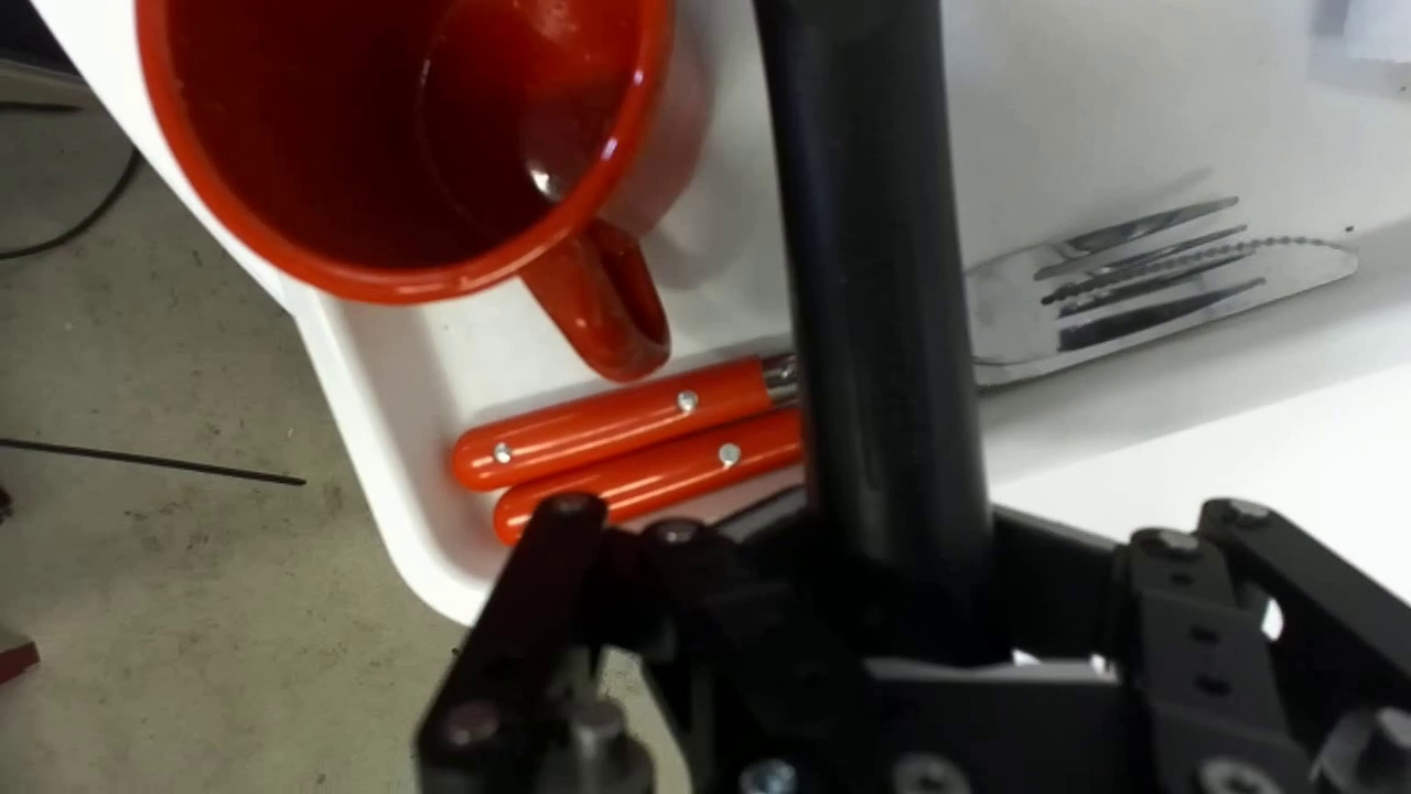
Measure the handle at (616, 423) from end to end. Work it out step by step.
Real size: about 8.6 cm
Endpoints: (452, 467), (767, 383)
Size in pixels = sqrt((767 - 452)^2 + (467 - 383)^2) = 326 px
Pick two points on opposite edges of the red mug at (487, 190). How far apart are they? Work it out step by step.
Real size: about 10.3 cm
Endpoints: (195, 190), (681, 190)
Size in pixels = 681 - 195 = 486 px
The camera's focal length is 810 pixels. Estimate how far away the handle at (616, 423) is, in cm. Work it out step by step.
Depth = focal length * real size / size in pixels = 810 * 8.6 / 326 = 21.4 cm
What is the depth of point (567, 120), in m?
0.208
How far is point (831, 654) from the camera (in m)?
0.094
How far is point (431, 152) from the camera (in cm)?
21.3
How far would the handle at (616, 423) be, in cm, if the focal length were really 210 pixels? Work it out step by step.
Depth = focal length * real size / size in pixels = 210 * 8.6 / 326 = 5.5 cm
